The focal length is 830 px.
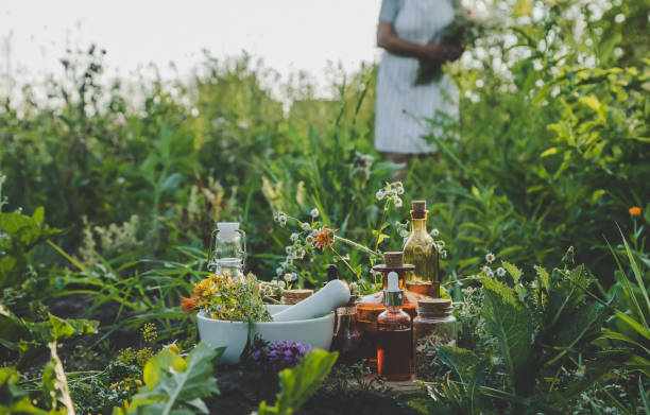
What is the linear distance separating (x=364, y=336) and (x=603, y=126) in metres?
1.59

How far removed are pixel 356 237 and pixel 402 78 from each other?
67.7 inches

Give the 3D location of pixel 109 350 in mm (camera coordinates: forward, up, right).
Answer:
(2850, -492, -739)

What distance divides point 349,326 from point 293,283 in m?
1.00

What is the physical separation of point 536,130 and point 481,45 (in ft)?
2.33

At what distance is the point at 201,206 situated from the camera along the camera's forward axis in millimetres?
4223

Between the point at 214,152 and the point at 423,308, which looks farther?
the point at 214,152

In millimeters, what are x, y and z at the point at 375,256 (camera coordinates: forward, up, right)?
(2443, -144, 149)

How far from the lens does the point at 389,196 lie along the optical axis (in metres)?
2.36

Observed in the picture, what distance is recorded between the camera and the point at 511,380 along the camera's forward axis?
188 centimetres

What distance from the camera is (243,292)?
6.95 feet

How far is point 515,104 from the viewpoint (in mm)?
3887

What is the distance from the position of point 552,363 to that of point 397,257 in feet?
1.50

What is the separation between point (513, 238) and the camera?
11.3 feet

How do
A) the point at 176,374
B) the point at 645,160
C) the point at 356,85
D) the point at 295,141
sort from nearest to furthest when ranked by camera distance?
the point at 176,374, the point at 645,160, the point at 295,141, the point at 356,85

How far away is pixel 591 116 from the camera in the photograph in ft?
11.9

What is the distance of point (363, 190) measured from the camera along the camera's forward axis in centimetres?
357

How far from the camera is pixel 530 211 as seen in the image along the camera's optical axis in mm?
3773

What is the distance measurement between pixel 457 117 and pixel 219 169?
1.55 meters

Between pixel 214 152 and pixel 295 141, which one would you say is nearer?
pixel 295 141

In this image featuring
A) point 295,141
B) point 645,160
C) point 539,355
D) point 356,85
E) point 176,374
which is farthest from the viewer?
point 356,85

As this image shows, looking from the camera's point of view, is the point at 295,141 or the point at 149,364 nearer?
the point at 149,364

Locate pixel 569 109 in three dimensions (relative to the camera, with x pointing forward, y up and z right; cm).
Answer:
(331, 39, 98)
